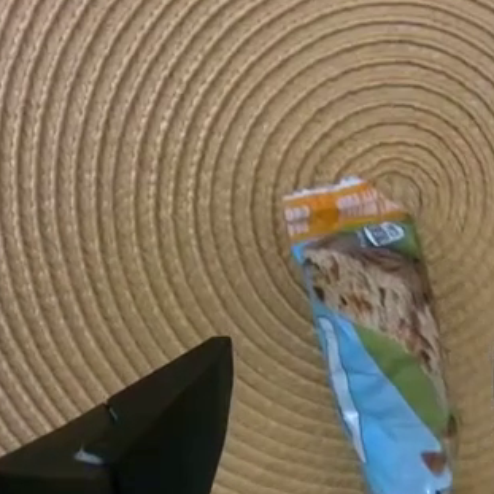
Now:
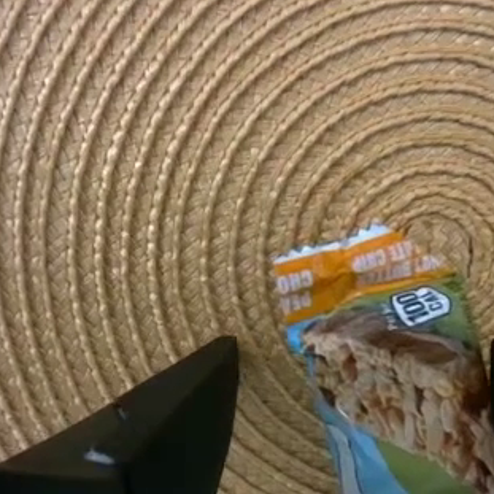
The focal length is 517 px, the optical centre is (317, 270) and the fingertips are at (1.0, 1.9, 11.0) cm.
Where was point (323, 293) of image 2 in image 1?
[316, 222]
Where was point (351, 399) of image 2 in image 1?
[336, 294]
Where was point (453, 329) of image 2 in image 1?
[407, 249]
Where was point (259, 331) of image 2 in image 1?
[268, 258]
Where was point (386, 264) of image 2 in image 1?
[360, 204]
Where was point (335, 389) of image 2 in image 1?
[325, 288]
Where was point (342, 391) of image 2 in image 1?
[329, 289]
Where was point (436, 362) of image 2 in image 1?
[394, 271]
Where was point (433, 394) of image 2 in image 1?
[392, 293]
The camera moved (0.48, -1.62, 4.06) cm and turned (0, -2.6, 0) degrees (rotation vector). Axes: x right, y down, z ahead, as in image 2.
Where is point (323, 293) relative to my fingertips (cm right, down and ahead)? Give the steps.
Match in image 1: (316, 222)
Lens distortion: small
With the camera's turn undone = (316, 222) rotated by (0, 2.6, 0) degrees = (339, 222)
Parallax in y = 222 - 293 = -71 px
Pixels from centre = 222 - 270 = -48 px
Depth = (focal length * move down - pixels from centre * move ahead) / parallax = (517 * (-1.62) - (-48) * 4.06) / (-71) = (-837.54 - (-194.88)) / (-71) = -642.66 / (-71) = 9.1 cm
Right of the camera = (x - centre x) * depth / focal length = (323 - 317) * 9.1 / 517 = 0.1 cm
Down from the camera = (y - centre y) * depth / focal length = (293 - 270) * 9.1 / 517 = 0.4 cm
Offset = (right, down, depth) - fingertips = (0.1, 0.4, 9.1) - (1.0, 1.9, 11.0) = (-0.9, -1.5, -1.9) cm
Between the fingers? no
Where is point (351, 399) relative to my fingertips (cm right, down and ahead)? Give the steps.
Match in image 1: (336, 294)
Lens distortion: small
With the camera's turn undone = (336, 294) rotated by (0, 2.6, 0) degrees = (360, 294)
Parallax in y = 294 - 399 = -105 px
Pixels from centre = 294 - 270 = 24 px
Depth = (focal length * move down - pixels from centre * move ahead) / parallax = (517 * (-1.62) - 24 * 4.06) / (-105) = (-837.54 - 97.44) / (-105) = -934.98 / (-105) = 8.9 cm
Right of the camera = (x - centre x) * depth / focal length = (351 - 317) * 8.9 / 517 = 0.6 cm
Down from the camera = (y - centre y) * depth / focal length = (399 - 270) * 8.9 / 517 = 2.2 cm
Offset = (right, down, depth) - fingertips = (0.6, 2.2, 8.9) - (1.0, 1.9, 11.0) = (-0.4, 0.3, -2.1) cm
Between the fingers? yes
